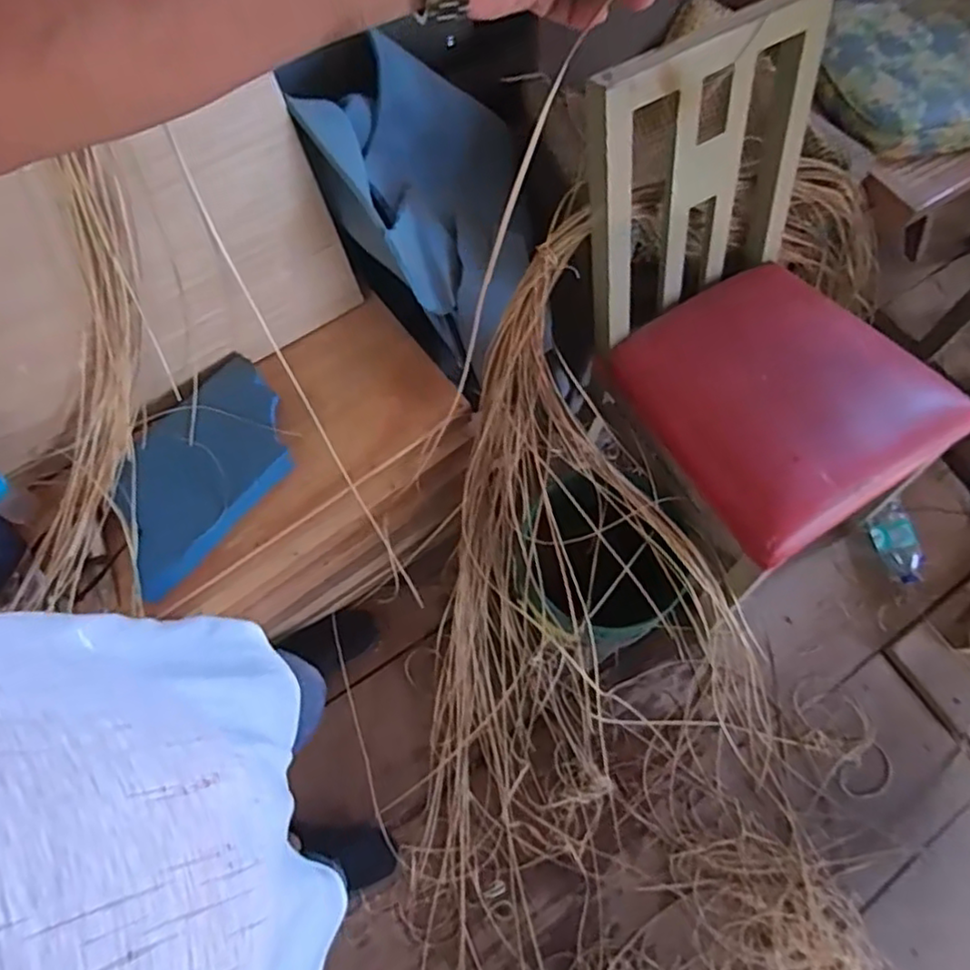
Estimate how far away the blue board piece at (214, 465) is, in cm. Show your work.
Endpoints: (240, 356), (144, 601)
Real size ≈ 43.0 cm
Size in the image = √((240 − 144)² + (601 − 356)²) = 263 px
Focal length ≈ 650 px
Depth = focal length × real size ÷ size in the image = 650 × 43.0 ÷ 263 = 106.3 cm
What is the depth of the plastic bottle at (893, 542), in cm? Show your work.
Endpoints: (880, 508), (917, 581)
Real size ≈ 17.7 cm
Size in the image = √((917 − 880)² + (581 − 508)²) = 82 px
Depth = focal length × real size ÷ size in the image = 650 × 17.7 ÷ 82 = 140.3 cm
